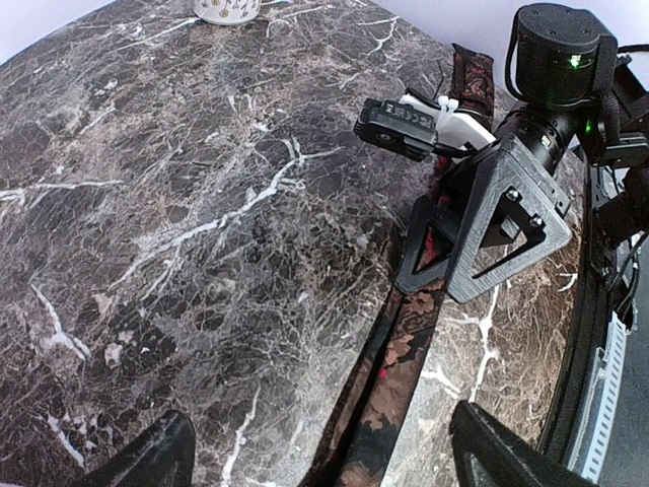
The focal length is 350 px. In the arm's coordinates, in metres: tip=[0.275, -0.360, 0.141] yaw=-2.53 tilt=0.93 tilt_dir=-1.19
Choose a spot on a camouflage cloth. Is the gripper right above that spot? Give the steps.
Camouflage cloth: pixel (357, 445)
Spot straight below the gripper: (267, 419)
Offset right in the image ≈ 0.056 m
Offset up in the image ≈ -0.018 m
Image right, in the arm's axes = (cos(yaw), sin(yaw)) = (cos(-2.53), sin(-2.53)) = (-0.819, -0.574)
Image up, in the arm's axes = (-sin(yaw), cos(yaw)) = (0.574, -0.819)
Move = offset right · image right + offset up · image up = 0.056 · (-0.819, -0.574) + (-0.018) · (0.574, -0.819) = (-0.056, -0.017) m
New position = tip + move = (0.275, -0.360) + (-0.056, -0.017) = (0.219, -0.377) m
Distance to move = √((-0.056)² + (-0.017)²) = 0.059 m
Lined up (within 0.02 m)? 0.059 ≥ 0.02, so no
